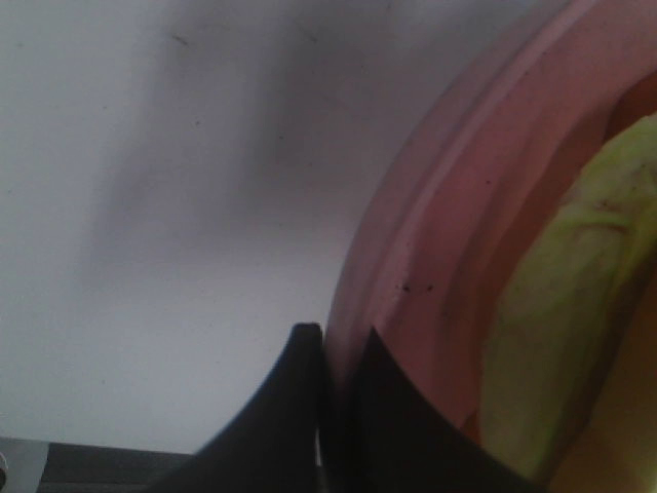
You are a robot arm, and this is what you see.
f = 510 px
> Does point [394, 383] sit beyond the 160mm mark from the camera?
no
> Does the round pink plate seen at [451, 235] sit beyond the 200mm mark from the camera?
no
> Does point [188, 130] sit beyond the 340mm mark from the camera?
no
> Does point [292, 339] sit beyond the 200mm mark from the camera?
no
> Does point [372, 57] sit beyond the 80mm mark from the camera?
yes
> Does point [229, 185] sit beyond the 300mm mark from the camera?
no
